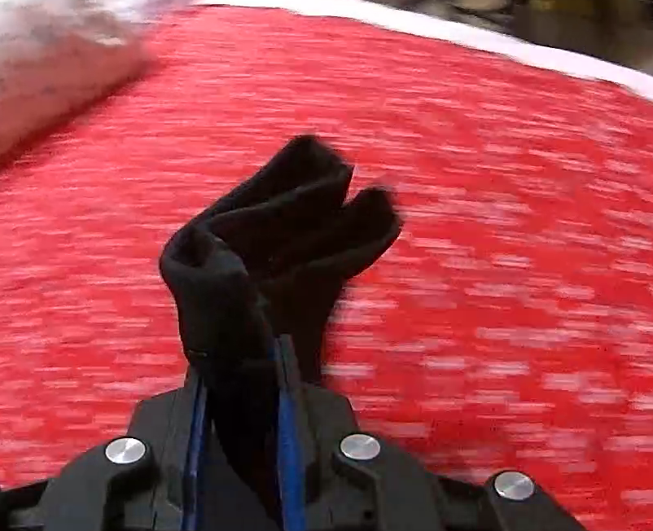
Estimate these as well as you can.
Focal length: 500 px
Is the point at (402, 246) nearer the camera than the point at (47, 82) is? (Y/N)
Y.
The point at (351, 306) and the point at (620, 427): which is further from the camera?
The point at (351, 306).
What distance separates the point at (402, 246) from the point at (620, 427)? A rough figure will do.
About 19 cm.
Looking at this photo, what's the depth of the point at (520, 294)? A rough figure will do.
About 28 cm.
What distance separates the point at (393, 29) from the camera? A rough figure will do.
About 62 cm.
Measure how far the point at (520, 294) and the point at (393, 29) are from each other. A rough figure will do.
About 47 cm.
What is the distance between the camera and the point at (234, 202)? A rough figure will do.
About 13 cm.
